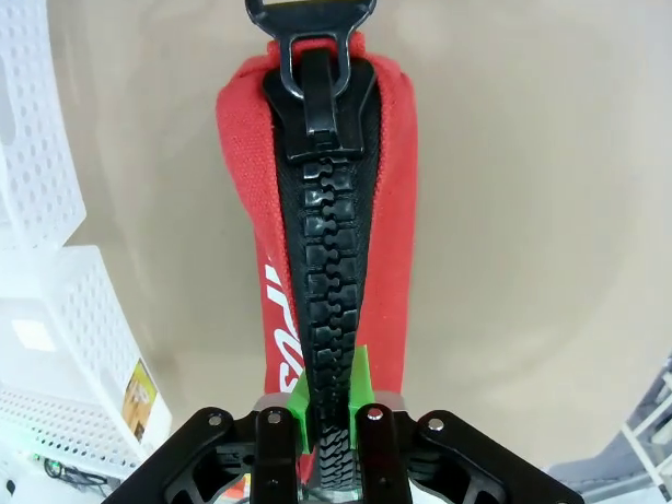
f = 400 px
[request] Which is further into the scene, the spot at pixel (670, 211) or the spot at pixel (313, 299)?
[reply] spot at pixel (670, 211)
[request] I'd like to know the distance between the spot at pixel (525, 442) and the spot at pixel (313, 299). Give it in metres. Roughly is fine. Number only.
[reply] 0.36
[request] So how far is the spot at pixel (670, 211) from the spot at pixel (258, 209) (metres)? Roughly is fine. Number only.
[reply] 0.28
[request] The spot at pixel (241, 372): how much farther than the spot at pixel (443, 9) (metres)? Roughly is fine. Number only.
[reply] 0.13
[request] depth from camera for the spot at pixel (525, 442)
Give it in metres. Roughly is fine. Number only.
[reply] 0.34
